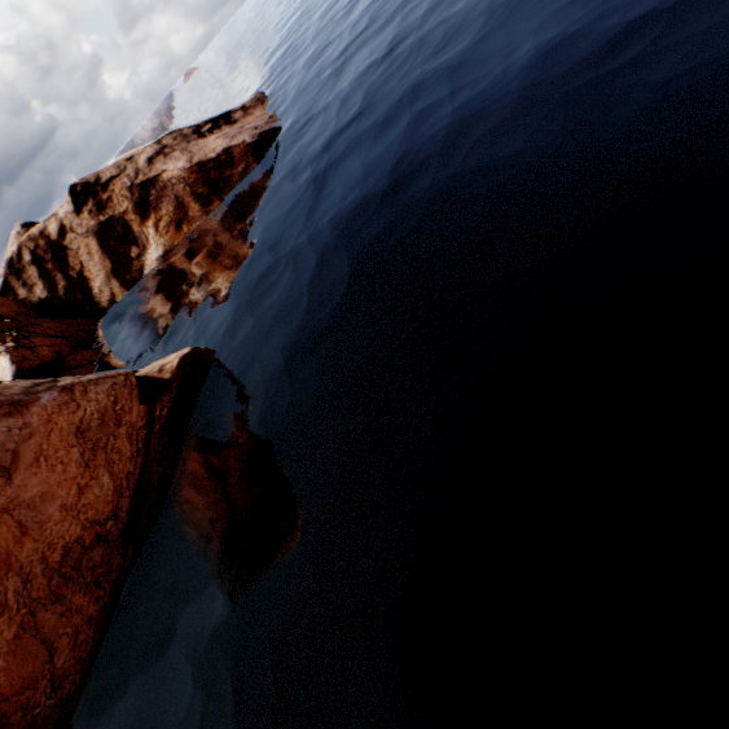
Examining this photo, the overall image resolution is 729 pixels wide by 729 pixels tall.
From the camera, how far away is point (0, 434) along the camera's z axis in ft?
48.8

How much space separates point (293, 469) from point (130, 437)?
25.6 ft

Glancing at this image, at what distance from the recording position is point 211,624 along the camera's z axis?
13.7 metres

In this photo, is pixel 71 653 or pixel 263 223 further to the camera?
pixel 263 223

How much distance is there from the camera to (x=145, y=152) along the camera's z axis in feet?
147

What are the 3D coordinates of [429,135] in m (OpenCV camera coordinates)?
(3.43, -12.01, 21.53)

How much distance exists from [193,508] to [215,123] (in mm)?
49003

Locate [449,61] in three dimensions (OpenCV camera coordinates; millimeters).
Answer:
(5204, -18290, 24733)

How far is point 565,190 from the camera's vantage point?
13.4 metres

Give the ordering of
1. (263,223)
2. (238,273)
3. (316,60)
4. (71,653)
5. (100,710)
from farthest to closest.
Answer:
(316,60) > (263,223) > (238,273) > (71,653) > (100,710)

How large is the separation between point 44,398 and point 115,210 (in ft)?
118

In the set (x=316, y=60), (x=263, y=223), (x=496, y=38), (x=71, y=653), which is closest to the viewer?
(x=71, y=653)

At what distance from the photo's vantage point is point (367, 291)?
17744mm

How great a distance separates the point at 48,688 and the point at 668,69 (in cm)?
3013

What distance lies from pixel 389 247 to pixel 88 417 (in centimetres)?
1391

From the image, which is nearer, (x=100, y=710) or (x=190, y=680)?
(x=190, y=680)

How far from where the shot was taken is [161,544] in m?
17.9

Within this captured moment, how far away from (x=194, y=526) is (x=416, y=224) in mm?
15594

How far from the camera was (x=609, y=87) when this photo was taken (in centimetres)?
1461

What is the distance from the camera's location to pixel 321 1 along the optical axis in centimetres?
7140

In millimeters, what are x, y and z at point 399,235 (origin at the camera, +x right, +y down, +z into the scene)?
(1601, -5793, 18447)

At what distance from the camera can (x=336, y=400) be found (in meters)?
15.5

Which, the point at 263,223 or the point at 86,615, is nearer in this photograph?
the point at 86,615
